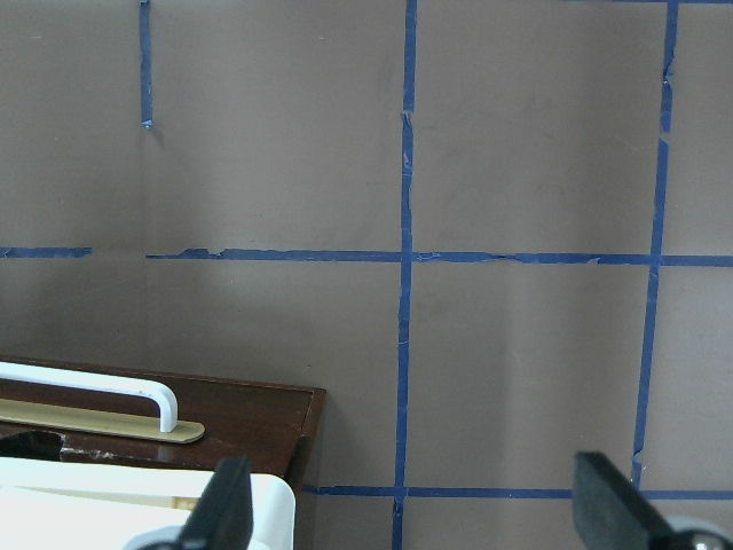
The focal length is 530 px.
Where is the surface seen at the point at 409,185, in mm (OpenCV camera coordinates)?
(38, -84, 496)

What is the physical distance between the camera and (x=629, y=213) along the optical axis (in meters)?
0.50

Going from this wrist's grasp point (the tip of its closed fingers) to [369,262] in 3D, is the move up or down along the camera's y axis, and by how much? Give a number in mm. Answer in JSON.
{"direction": "up", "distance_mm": 69}

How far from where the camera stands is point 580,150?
49.0 centimetres

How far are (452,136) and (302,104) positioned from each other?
0.14m

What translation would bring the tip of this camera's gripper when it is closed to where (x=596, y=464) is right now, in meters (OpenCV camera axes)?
(0.045, -0.010, -0.026)

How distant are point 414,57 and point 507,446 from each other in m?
0.38

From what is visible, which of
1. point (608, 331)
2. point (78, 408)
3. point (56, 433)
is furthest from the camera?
point (608, 331)

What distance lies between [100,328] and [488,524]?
43.1 centimetres

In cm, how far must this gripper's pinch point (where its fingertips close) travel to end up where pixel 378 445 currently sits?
38.4

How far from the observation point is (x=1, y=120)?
49.2 cm

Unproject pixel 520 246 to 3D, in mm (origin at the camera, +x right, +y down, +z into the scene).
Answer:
(143, -26, 502)

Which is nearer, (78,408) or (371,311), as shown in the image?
(78,408)

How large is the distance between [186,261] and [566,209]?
1.186ft

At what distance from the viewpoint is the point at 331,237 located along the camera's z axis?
50.3cm

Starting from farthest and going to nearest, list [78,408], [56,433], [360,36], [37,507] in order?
[360,36]
[78,408]
[56,433]
[37,507]

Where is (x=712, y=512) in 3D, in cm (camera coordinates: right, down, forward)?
(34.7, 24.0, 53.3)

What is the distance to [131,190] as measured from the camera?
19.66 inches

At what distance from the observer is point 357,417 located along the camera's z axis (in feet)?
1.72

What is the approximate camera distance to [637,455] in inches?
20.72

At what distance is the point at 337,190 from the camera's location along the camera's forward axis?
49.7 cm

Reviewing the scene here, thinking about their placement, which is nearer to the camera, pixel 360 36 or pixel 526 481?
pixel 360 36

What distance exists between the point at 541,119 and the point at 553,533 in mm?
407

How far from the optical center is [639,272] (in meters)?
0.50

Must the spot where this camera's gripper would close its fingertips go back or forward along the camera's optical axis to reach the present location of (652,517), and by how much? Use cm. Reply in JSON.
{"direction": "back", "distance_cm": 5.0}

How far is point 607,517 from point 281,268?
41.3cm
